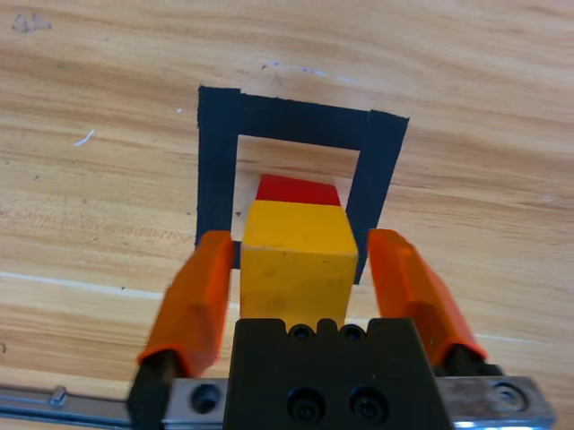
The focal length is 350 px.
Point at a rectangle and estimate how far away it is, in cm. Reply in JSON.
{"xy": [217, 162], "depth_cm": 18.4}
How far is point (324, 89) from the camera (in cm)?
16.6
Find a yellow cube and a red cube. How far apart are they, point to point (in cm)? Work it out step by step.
Yellow cube: at (294, 260), depth: about 11.6 cm
Red cube: at (298, 191), depth: about 17.8 cm
Offset in the image plane: about 2.8 cm
Depth offset = 17.8 - 11.6 = 6.2 cm
Straight-line distance = sqrt(offset in the image plane^2 + depth offset^2) = sqrt(2.8^2 + 6.2^2) = 6.8 cm
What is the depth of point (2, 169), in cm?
18.9
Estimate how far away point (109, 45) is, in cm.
15.9
